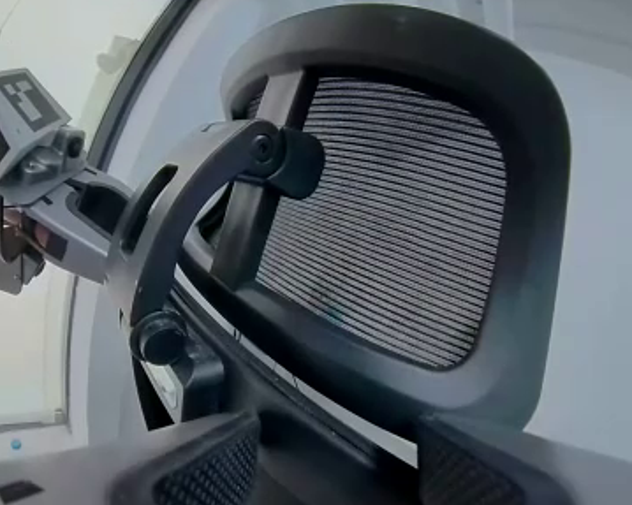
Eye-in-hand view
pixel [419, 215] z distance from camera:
4.2 inches
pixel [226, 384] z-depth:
3.8 inches
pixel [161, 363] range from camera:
3.9 inches
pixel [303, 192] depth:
4.8 inches
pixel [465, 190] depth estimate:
4.1 inches
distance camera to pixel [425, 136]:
4.3 inches
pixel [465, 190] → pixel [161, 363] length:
5.9 inches
